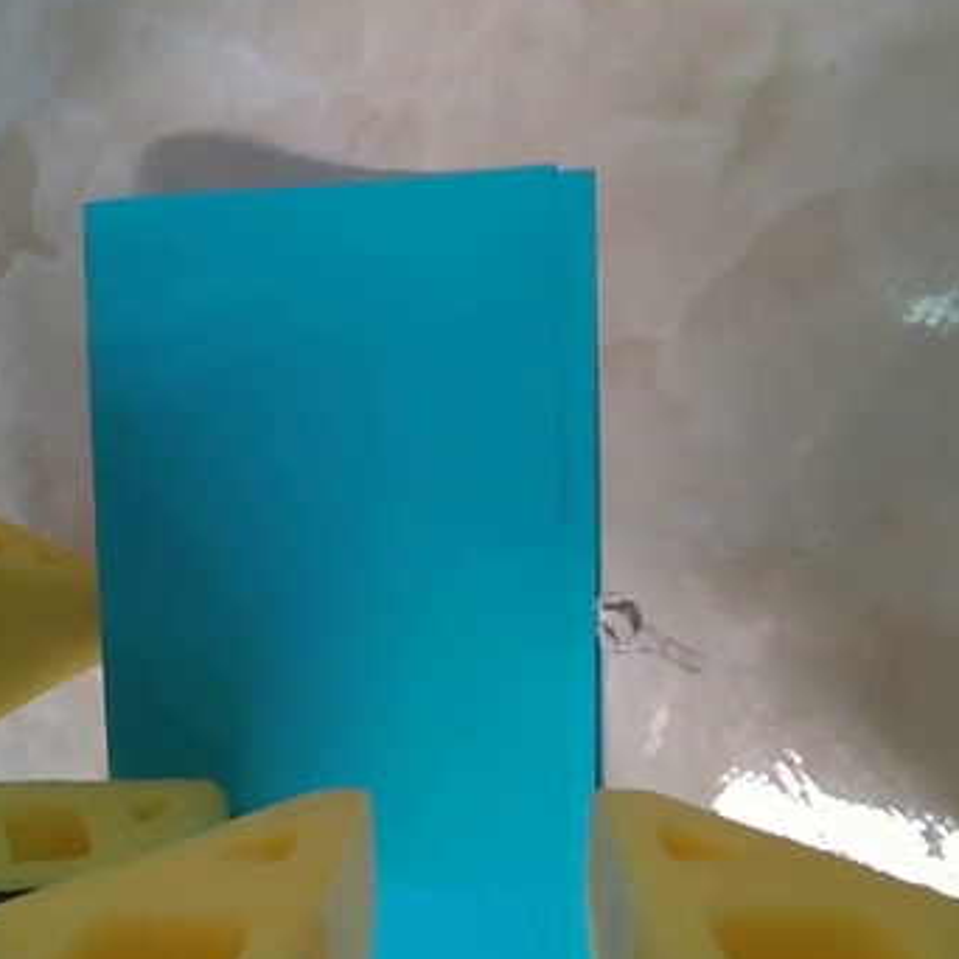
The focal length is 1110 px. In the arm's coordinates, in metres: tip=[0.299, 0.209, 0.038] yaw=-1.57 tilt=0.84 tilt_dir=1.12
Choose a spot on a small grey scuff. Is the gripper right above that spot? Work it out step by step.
Small grey scuff: at (623, 629)
Going straight down, the gripper lands at: (685, 740)
Error right in the image: about -0.008 m
Error up in the image: about 0.010 m
Image right, in the arm's axes = (cos(yaw), sin(yaw)) = (cos(-1.57), sin(-1.57)) = (0.001, -1.000)
Image up, in the arm's axes = (-sin(yaw), cos(yaw)) = (1.000, 0.001)
Move = error right * image right + error up * image up = -0.008 * (0.001, -1.000) + 0.010 * (1.000, 0.001) = (0.010, 0.008) m
New position = tip + move = (0.299, 0.209) + (0.010, 0.008) = (0.309, 0.217) m
Distance to move = sqrt(0.010^2 + 0.008^2) = 0.013 m
Lined up (within 0.02 m)? 0.013 < 0.02, so yes
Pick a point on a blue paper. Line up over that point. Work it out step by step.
Blue paper: at (349, 531)
Going straight down, the gripper lands at: (685, 740)
Error right in the image: about -0.042 m
Error up in the image: about 0.017 m
Image right, in the arm's axes = (cos(yaw), sin(yaw)) = (cos(-1.57), sin(-1.57)) = (0.001, -1.000)
Image up, in the arm's axes = (-sin(yaw), cos(yaw)) = (1.000, 0.001)
Move = error right * image right + error up * image up = -0.042 * (0.001, -1.000) + 0.017 * (1.000, 0.001) = (0.017, 0.042) m
New position = tip + move = (0.299, 0.209) + (0.017, 0.042) = (0.316, 0.251) m
Distance to move = sqrt(0.017^2 + 0.042^2) = 0.045 m
Lined up before the move (within 0.02 m)? 0.045 >= 0.02, so no
